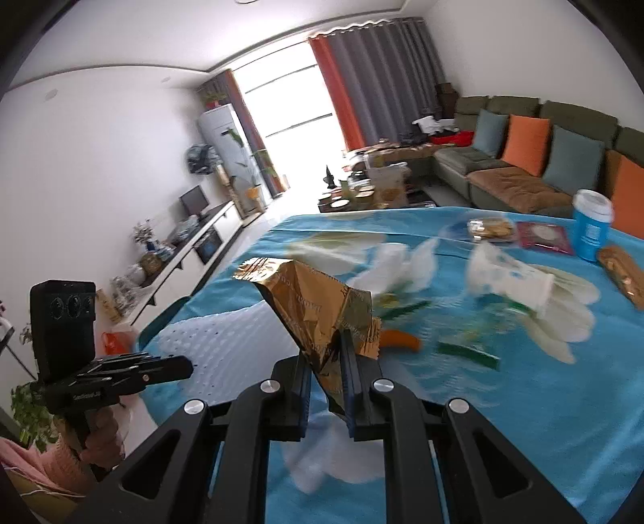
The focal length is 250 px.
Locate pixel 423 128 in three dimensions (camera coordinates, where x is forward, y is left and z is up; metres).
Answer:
(2.236, -1.094, 1.682)

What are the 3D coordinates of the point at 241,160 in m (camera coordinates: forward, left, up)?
(2.943, 1.133, 1.616)

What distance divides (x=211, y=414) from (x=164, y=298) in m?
1.94

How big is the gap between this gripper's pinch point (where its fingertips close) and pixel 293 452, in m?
0.10

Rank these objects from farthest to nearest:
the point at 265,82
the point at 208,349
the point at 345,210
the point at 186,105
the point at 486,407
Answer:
1. the point at 265,82
2. the point at 186,105
3. the point at 345,210
4. the point at 208,349
5. the point at 486,407

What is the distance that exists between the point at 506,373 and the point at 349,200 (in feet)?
3.57

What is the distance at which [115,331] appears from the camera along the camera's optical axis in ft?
4.12

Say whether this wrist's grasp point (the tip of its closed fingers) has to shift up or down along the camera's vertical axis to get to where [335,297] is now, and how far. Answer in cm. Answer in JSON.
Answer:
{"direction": "up", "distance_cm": 2.8}

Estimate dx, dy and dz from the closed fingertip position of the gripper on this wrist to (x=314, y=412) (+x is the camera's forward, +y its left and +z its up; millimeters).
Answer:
(43, 9, -66)

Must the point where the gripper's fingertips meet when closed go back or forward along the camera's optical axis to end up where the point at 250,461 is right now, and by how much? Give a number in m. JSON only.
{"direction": "back", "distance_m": 0.080}

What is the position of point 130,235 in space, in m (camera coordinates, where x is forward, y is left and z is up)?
(1.641, 1.691, 0.388)

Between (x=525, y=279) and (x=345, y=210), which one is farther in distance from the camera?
(x=345, y=210)

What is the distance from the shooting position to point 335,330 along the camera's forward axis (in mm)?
115

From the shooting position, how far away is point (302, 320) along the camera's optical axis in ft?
0.35

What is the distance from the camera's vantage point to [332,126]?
3.29 m

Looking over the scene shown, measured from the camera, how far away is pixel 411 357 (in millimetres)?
185

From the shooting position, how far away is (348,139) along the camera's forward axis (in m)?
3.13

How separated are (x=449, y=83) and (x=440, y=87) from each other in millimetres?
150

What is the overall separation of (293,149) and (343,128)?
90.5cm

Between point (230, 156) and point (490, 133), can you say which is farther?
point (230, 156)

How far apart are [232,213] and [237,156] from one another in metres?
0.88

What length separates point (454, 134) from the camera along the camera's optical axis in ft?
6.54

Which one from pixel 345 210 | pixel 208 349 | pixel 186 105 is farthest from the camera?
pixel 186 105

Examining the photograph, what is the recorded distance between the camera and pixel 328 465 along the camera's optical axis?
0.444 ft

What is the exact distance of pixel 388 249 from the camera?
0.21 m

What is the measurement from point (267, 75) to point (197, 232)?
270.9 centimetres
